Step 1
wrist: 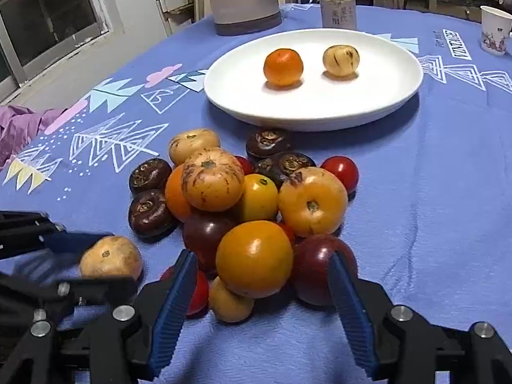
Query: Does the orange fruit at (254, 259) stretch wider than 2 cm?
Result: Yes
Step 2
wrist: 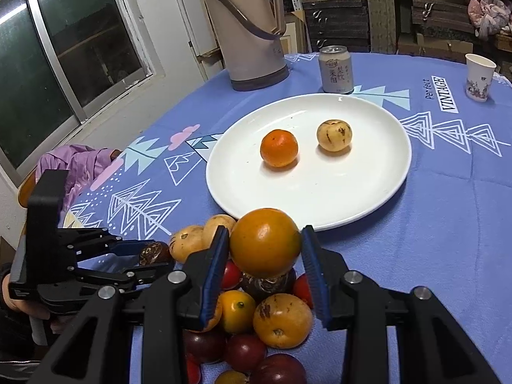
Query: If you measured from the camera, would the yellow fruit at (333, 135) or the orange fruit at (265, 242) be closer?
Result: orange fruit
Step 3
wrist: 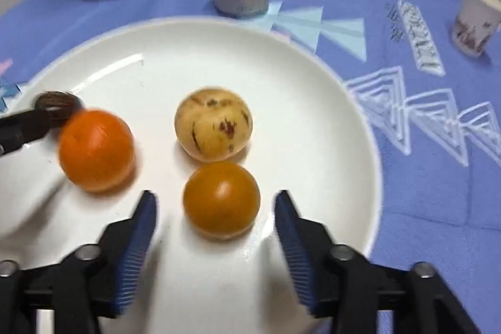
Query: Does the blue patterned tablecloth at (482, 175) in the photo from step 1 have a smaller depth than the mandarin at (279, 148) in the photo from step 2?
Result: Yes
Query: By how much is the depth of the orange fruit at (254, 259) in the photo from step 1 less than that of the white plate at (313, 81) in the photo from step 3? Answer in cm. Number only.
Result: 5.6
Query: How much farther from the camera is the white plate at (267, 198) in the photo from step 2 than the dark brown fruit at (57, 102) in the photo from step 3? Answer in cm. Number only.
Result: 9.6
